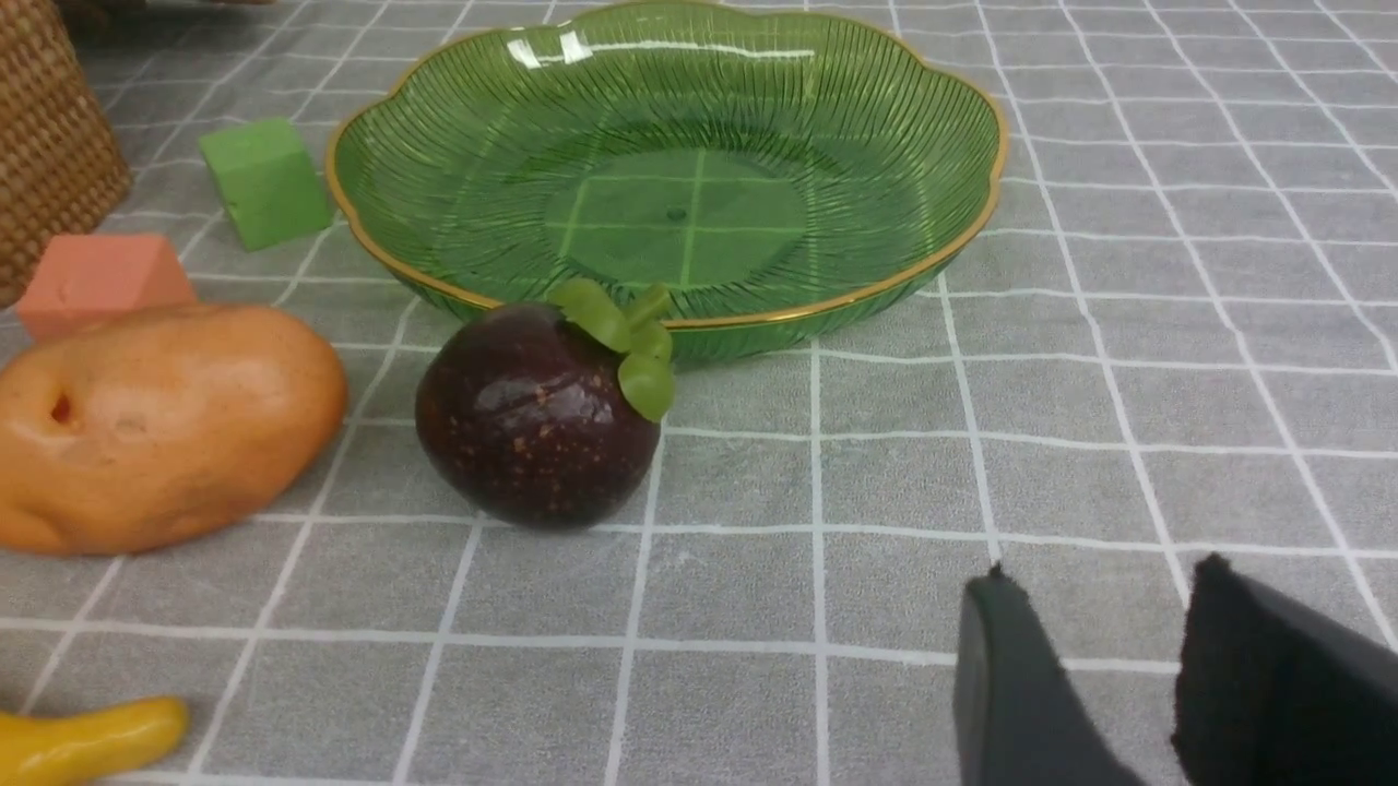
Q: I'm about to grab the mangosteen located at (534, 421). How wide is it (meters)? Roughly is fine. Leave out the unit.
A: 0.06
